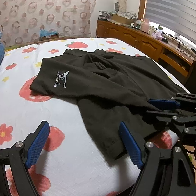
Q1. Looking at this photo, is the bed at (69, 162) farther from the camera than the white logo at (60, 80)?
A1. Nope

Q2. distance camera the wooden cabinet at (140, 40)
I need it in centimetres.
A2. It's roughly 125.4 cm from the lens.

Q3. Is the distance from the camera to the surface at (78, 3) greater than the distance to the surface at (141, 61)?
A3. Yep

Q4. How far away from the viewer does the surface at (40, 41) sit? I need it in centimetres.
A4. Roughly 103.5 cm from the viewpoint.

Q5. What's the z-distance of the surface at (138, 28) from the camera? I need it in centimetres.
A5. Roughly 143.5 cm from the viewpoint.

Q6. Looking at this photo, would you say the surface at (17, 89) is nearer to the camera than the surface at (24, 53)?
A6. Yep

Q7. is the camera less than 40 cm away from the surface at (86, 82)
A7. Yep

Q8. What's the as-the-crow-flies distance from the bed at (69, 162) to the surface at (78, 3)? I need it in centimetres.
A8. Looks like 219.8 cm.

